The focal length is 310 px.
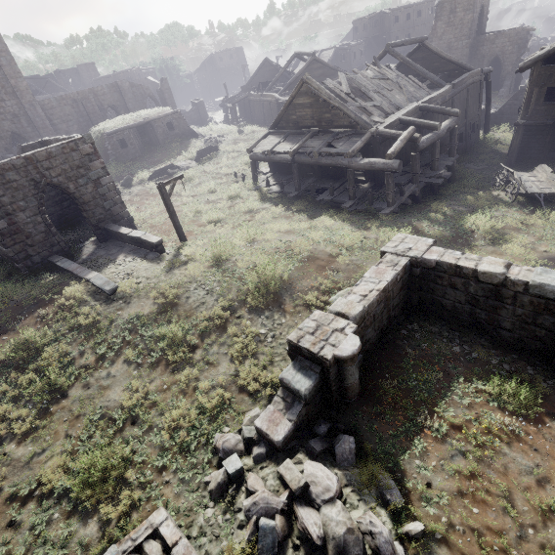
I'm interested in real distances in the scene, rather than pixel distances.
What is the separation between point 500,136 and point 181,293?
3193 cm

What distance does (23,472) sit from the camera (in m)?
7.62

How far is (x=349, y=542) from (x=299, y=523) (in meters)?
0.90

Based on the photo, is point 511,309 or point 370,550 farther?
point 511,309

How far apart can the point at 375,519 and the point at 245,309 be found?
7.20 m

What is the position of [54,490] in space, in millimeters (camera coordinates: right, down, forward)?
(-4989, 4755, 7083)

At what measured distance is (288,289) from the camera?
12.3 m

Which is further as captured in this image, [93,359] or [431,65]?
[431,65]

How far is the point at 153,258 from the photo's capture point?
14.7 metres

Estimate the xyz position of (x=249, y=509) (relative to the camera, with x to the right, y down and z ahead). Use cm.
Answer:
(-55, 451, 625)

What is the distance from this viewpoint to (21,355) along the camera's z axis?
10063 millimetres

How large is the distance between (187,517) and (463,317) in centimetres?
913

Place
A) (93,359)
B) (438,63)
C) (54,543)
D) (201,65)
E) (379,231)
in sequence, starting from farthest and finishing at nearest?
(201,65) → (438,63) → (379,231) → (93,359) → (54,543)

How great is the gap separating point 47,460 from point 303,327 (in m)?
7.12

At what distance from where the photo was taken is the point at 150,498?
6.86 meters

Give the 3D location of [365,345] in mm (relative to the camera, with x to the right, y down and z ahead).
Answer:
(2548, 1953, 9149)

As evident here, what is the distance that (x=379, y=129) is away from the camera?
17373 mm

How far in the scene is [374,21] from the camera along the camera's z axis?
5423 centimetres

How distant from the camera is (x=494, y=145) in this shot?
2627 centimetres

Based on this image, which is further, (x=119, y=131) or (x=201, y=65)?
(x=201, y=65)

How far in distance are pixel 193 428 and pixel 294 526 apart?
10.7ft

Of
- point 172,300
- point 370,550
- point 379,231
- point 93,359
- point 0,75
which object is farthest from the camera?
point 0,75

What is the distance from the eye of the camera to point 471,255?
9341 mm
